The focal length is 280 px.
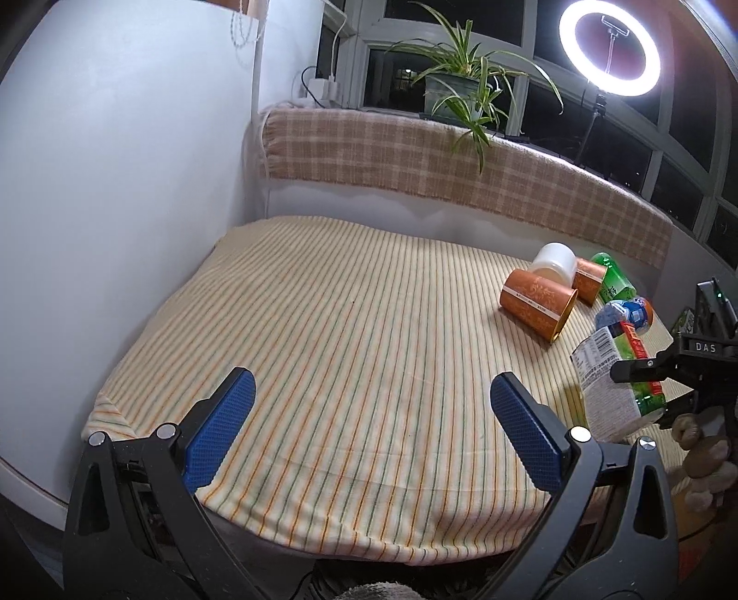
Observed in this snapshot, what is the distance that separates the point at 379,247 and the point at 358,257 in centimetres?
4.6

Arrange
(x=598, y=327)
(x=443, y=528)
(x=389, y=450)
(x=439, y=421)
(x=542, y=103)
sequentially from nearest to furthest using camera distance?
(x=443, y=528), (x=389, y=450), (x=439, y=421), (x=598, y=327), (x=542, y=103)

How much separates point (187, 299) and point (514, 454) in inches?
14.00

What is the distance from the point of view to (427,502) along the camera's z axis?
0.491ft

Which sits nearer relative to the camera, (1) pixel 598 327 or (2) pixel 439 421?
(2) pixel 439 421

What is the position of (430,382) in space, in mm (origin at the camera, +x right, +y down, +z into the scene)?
(53, 79, 236)

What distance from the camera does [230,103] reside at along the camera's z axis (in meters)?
0.353

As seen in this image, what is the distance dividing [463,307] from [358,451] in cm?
21.3

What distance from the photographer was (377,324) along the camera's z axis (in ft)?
0.950

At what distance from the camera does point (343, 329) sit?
27.5 centimetres

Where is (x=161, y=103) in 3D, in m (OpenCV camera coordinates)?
(-0.256, -0.231, 0.217)

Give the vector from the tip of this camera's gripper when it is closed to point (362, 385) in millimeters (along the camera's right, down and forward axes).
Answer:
(-6, 43, 97)

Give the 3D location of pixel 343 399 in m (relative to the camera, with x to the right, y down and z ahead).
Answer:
(-0.021, 0.085, 0.213)

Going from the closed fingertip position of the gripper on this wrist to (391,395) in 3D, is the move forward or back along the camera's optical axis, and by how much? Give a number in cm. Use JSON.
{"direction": "forward", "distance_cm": 9.1}

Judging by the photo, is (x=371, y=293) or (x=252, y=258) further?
(x=252, y=258)

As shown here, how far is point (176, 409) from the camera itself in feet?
0.561

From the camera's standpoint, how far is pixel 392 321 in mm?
296

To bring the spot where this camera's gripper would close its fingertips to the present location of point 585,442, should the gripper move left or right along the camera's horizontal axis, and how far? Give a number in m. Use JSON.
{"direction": "right", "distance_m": 0.062}

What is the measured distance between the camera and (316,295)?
0.313m

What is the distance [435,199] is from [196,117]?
1.362 ft

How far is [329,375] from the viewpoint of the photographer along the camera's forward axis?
0.230 meters

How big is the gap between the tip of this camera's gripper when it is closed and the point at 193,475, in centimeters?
9.1

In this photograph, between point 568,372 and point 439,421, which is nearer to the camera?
point 439,421

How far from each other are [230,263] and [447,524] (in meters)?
0.368

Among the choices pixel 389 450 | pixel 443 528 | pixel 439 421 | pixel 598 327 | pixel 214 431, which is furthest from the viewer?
pixel 598 327

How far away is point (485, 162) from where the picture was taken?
41.7 centimetres

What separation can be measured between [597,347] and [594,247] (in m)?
0.401
